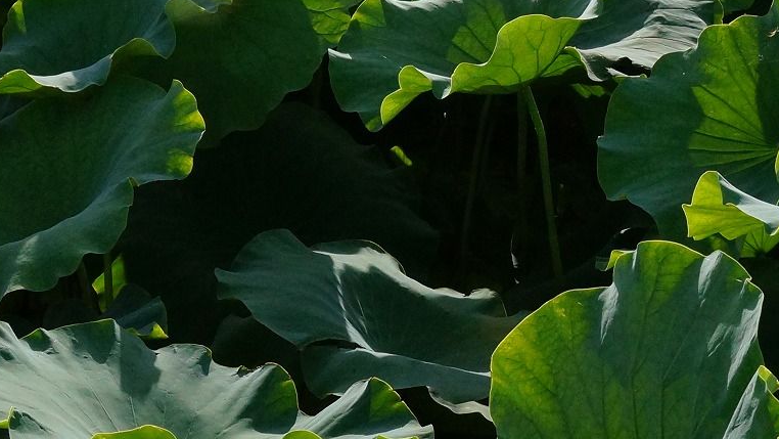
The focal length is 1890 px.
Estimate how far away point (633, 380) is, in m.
2.393
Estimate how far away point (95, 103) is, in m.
2.557
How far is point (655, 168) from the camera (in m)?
2.522
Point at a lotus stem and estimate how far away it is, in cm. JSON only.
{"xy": [543, 178], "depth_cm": 257.0}
